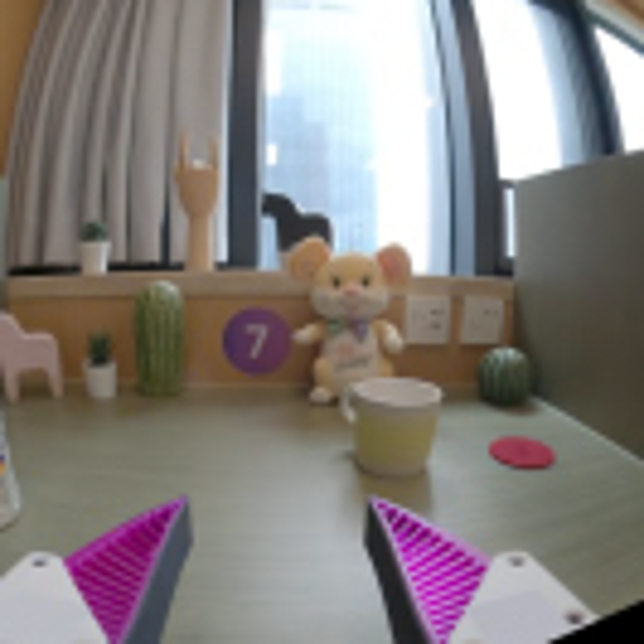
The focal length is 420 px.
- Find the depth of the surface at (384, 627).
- About 0.209m.
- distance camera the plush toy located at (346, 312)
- About 0.640m.
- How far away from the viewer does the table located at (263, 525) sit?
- About 0.322m.
